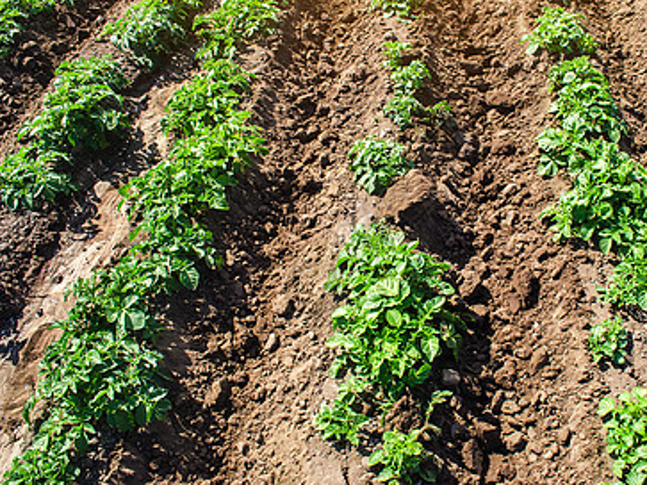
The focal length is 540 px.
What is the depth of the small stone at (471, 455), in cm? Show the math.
Edges: (472, 438), (480, 476)
True span: about 26.7 cm
Apparent span = sqrt((480 - 472)^2 + (476 - 438)^2) = 39 px
Depth = focal length * true span / apparent span = 540 * 26.7 / 39 = 369.7 cm
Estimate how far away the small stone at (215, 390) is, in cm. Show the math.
Edges: (226, 378), (207, 406)
True span: about 26.9 cm
Apparent span = sqrt((226 - 207)^2 + (406 - 378)^2) = 34 px
Depth = focal length * true span / apparent span = 540 * 26.9 / 34 = 427.2 cm
